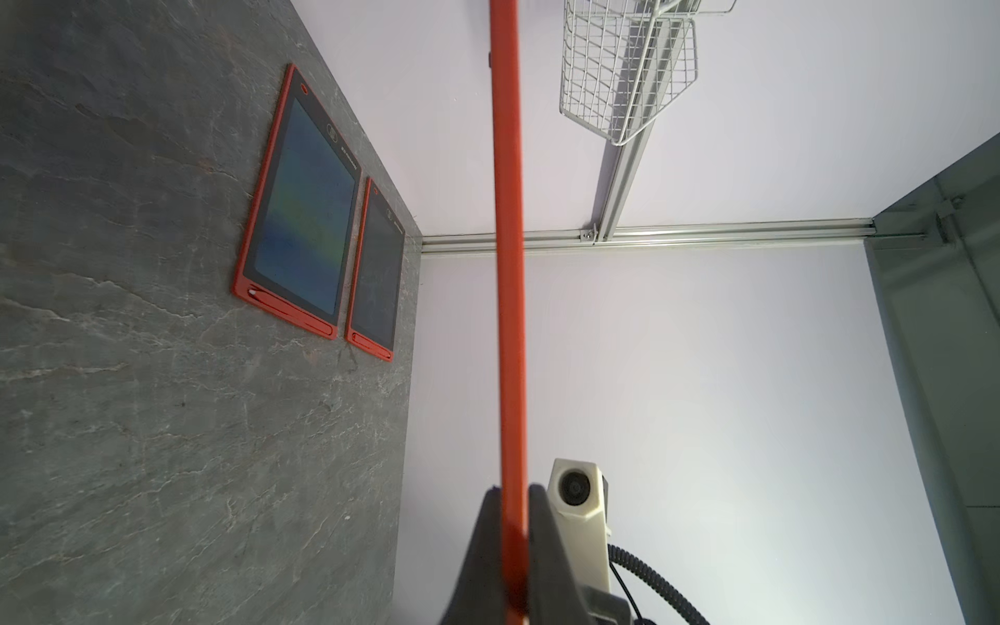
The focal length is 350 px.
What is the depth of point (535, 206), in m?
0.699
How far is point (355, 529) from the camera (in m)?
0.445
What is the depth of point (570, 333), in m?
0.743
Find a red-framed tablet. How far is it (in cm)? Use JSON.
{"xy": [297, 239], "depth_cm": 34.3}
